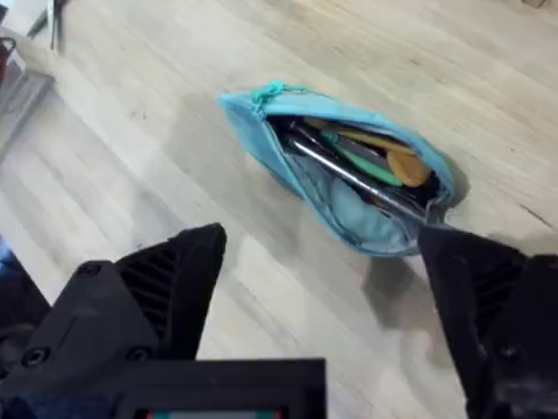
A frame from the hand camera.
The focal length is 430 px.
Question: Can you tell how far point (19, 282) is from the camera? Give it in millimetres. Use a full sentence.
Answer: Point (19, 282) lies at roughly 2108 mm from the camera.

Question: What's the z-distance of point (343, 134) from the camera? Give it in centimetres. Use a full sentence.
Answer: The depth of point (343, 134) is 37.4 cm.

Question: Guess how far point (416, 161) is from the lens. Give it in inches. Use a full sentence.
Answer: Seen from the camera, point (416, 161) lies at a depth of 13.7 in.

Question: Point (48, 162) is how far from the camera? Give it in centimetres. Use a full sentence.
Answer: Along the camera's viewing axis, point (48, 162) is 63.8 cm out.

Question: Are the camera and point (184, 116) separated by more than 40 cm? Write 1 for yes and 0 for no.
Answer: 1

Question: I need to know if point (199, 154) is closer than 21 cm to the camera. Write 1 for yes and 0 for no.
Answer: 0

